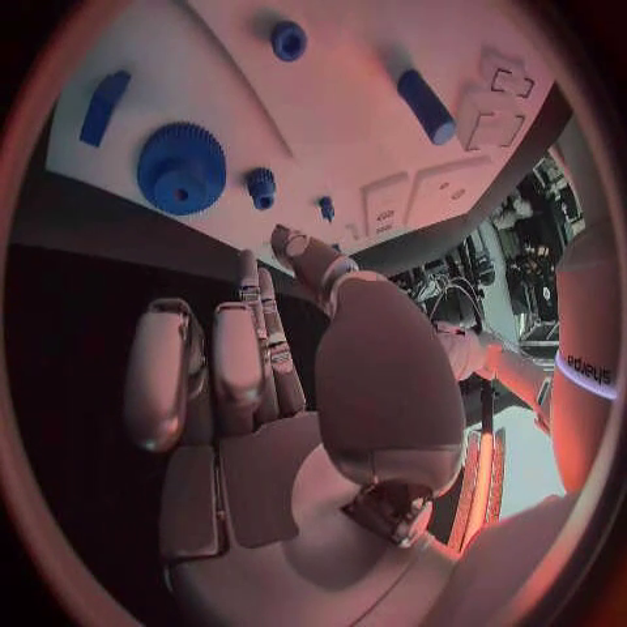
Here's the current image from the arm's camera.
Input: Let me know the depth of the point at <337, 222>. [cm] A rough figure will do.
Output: 21 cm
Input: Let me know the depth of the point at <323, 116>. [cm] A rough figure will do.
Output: 8 cm
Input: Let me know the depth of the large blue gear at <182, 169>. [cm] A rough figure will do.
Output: 7 cm
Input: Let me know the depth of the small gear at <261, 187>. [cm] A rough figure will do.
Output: 11 cm
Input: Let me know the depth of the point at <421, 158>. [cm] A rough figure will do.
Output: 13 cm
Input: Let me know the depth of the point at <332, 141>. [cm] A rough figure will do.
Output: 10 cm
